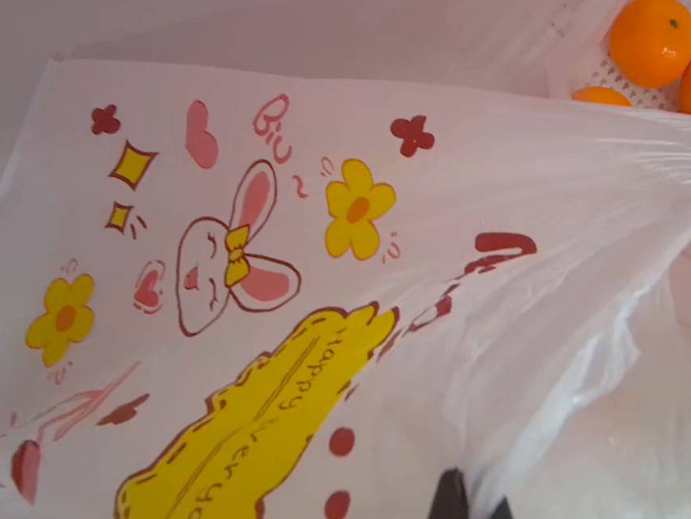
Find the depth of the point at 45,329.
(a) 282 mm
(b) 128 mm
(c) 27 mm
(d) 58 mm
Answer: a
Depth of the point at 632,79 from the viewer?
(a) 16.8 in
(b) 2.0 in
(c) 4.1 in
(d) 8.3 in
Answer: a
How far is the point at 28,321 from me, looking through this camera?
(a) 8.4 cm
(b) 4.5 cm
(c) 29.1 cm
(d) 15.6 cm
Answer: c
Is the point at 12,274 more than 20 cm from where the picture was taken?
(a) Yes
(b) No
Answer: a
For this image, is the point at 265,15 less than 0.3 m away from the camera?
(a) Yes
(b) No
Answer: b
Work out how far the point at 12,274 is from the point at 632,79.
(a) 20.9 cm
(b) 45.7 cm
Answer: b
